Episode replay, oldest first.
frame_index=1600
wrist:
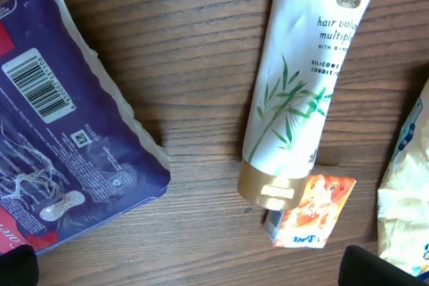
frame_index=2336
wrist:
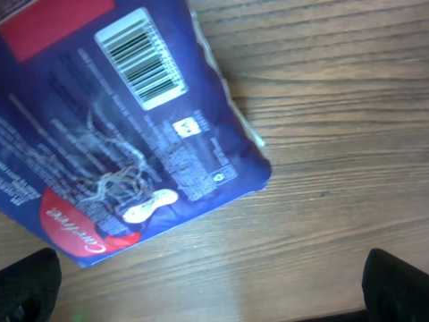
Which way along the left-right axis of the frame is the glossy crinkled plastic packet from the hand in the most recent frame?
Left
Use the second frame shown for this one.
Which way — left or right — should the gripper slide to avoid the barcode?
Right
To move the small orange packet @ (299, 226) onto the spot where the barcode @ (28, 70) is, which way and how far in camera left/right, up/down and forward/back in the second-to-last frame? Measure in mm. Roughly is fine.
Left by 171 mm, up by 98 mm and back by 114 mm
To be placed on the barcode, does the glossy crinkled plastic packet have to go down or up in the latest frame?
Up
